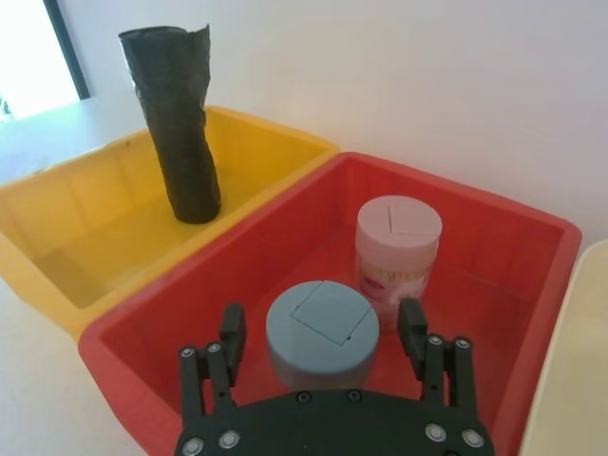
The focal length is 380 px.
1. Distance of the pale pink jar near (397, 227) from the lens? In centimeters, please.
approximately 21.0 centimeters
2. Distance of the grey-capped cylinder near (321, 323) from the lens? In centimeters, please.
approximately 16.0 centimeters
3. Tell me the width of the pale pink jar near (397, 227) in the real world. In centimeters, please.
approximately 4.1 centimeters
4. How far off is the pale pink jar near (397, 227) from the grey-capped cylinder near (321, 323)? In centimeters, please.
approximately 7.9 centimeters
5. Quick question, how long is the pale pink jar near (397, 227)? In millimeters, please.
approximately 89 millimeters
